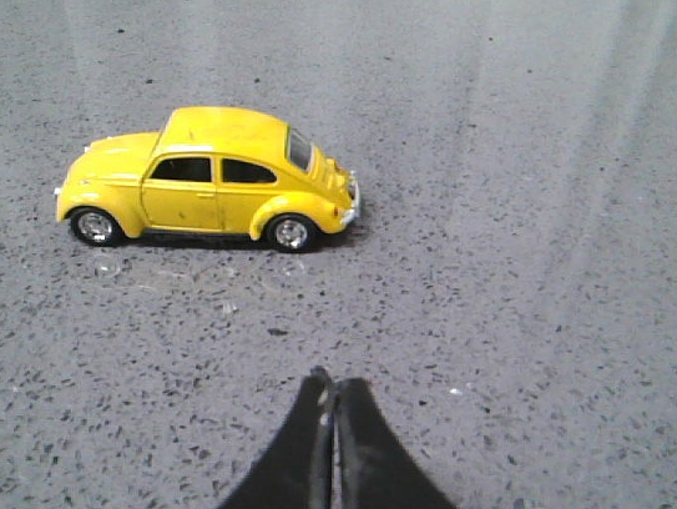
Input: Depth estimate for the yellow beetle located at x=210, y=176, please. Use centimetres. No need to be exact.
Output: approximately 21 cm
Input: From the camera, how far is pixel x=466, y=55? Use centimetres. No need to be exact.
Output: approximately 40 cm
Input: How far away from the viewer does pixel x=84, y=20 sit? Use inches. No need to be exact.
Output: approximately 17 in
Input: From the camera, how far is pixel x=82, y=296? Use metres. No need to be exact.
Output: approximately 0.20 m
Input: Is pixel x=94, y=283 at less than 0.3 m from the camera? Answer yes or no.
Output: yes
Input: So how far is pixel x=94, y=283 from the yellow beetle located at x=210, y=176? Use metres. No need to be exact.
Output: approximately 0.05 m
